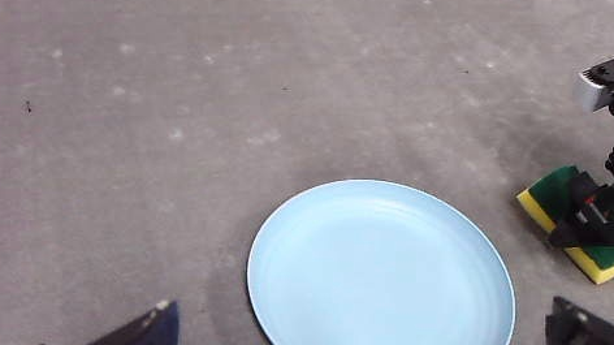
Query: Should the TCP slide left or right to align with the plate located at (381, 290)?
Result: right
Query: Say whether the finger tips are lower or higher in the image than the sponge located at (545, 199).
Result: lower
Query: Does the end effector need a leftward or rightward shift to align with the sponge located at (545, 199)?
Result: right
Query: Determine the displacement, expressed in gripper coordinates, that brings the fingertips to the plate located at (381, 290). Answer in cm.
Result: right 1.4 centimetres, down 15.2 centimetres and forward 28.5 centimetres
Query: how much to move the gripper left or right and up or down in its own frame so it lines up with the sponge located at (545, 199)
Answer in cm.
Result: right 16.0 centimetres and down 11.0 centimetres
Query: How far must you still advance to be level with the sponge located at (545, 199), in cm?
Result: 37.3 centimetres
